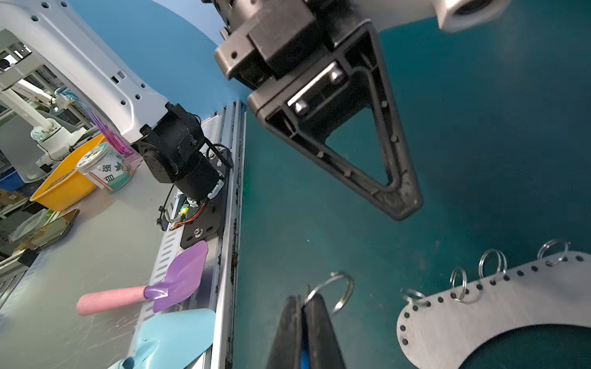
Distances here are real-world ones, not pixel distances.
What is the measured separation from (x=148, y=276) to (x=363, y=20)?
0.433 meters

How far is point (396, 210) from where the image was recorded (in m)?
0.132

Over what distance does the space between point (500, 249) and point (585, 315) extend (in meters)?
0.058

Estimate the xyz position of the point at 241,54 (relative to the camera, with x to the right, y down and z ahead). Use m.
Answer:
(-0.022, -0.051, 0.107)

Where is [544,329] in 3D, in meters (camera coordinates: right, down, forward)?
(0.169, 0.091, 0.191)

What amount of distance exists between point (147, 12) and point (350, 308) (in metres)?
0.670

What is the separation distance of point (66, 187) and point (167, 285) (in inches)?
21.45

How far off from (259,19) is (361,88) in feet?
0.184

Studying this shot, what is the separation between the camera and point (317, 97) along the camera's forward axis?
4.79 inches

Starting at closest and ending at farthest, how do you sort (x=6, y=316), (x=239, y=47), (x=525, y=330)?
(x=239, y=47), (x=525, y=330), (x=6, y=316)

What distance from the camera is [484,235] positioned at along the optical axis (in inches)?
9.49

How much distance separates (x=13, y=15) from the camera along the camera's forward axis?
0.254 metres

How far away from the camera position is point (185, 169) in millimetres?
409

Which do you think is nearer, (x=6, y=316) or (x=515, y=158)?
(x=515, y=158)

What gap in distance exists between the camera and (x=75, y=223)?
0.656m

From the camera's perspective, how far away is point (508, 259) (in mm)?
223

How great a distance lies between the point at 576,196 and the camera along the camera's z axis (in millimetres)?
226

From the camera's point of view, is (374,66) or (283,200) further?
(283,200)

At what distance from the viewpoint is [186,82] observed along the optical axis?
67.3cm

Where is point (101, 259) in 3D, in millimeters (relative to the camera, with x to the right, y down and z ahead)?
(-345, 121, 504)

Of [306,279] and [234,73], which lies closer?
[234,73]

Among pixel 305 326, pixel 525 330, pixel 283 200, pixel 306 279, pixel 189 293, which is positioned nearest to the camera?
pixel 305 326

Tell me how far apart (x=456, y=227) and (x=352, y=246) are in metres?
0.101
